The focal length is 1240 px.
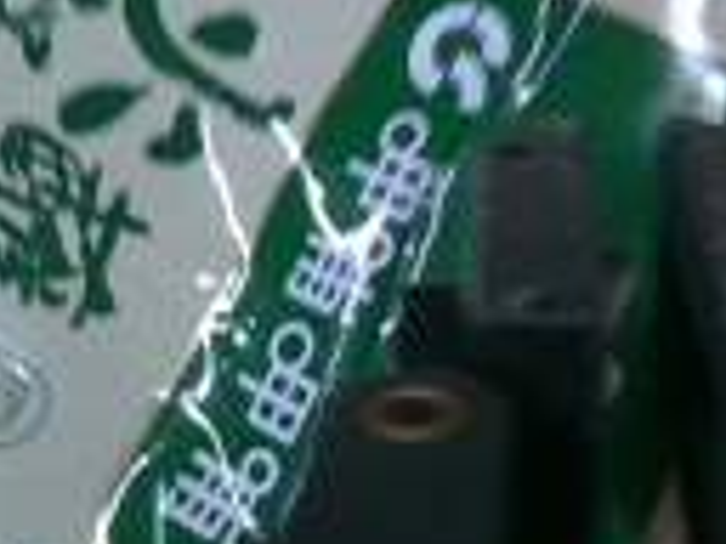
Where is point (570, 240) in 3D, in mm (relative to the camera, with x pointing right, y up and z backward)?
(14, 2, -82)

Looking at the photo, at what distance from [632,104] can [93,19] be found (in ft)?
0.214

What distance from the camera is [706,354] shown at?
0.249ft

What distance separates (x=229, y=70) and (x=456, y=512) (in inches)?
3.31

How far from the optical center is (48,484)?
0.429 ft

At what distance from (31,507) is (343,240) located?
0.041 m

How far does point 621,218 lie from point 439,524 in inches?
1.97

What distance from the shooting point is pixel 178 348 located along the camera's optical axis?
131mm

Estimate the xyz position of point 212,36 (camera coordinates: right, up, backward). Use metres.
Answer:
(-0.016, 0.026, -0.138)

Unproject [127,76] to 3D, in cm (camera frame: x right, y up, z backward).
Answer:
(-2.6, 2.2, -14.0)

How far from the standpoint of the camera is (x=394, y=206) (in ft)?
0.419

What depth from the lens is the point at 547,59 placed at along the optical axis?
0.383ft

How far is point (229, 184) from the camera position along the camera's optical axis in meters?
0.134

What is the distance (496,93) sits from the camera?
0.125m

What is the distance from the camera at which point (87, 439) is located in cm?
13.1

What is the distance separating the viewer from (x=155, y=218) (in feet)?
0.443
